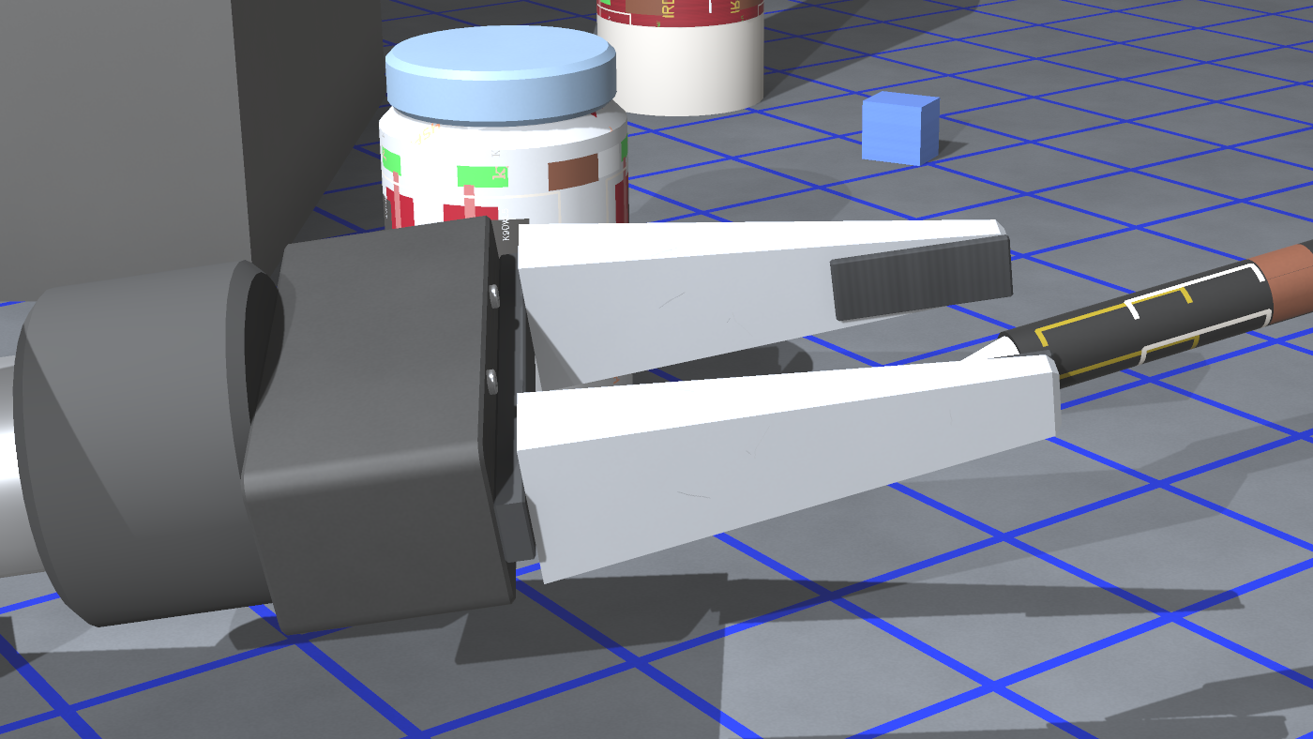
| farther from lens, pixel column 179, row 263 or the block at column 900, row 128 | The block at column 900, row 128. |
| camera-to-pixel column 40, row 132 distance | 76 centimeters. |
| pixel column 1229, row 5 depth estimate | 123 centimeters. |
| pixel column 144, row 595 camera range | 45 centimeters. |
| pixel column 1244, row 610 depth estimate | 54 centimeters. |
